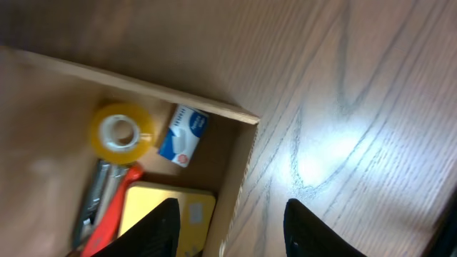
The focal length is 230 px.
The lateral offset of the tape roll from the gripper fingertips is 10 centimetres left.
Along the gripper's pointing direction, the tape roll lies ahead of the fingertips by 12 centimetres.
